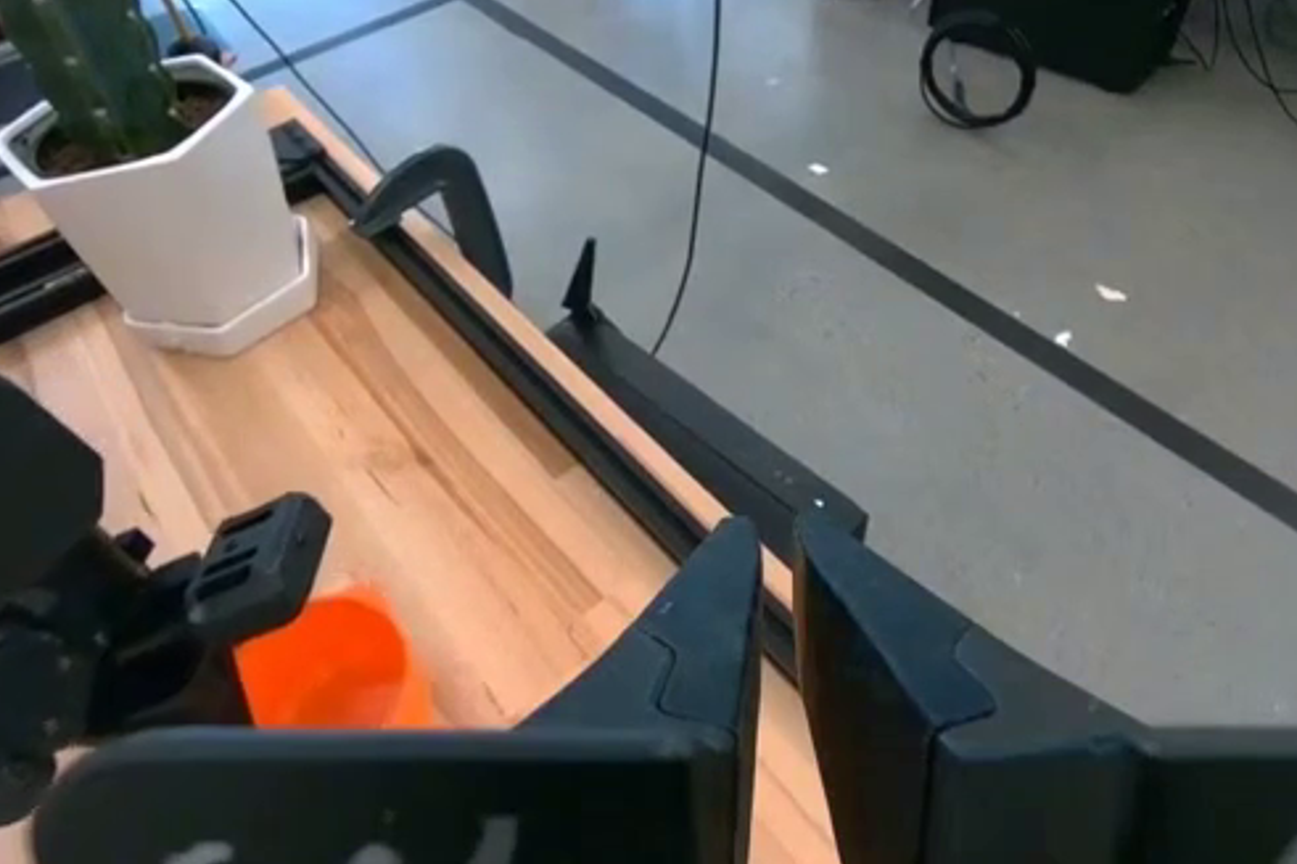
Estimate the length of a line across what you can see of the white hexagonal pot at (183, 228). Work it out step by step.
True size ≈ 13.2 cm
Edge pixels: (92, 269), (266, 132)
Apparent size = √((266 − 92)² + (269 − 132)²) = 221 px
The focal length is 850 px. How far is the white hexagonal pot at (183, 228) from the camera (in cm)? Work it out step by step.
Distance from the camera = focal length × true size ÷ apparent size = 850 × 13.2 ÷ 221 = 50.8 cm
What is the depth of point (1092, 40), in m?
2.192
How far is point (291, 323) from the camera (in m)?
0.576
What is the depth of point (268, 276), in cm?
54.9
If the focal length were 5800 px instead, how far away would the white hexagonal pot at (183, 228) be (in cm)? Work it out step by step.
Distance from the camera = focal length × true size ÷ apparent size = 5800 × 13.2 ÷ 221 = 346.4 cm
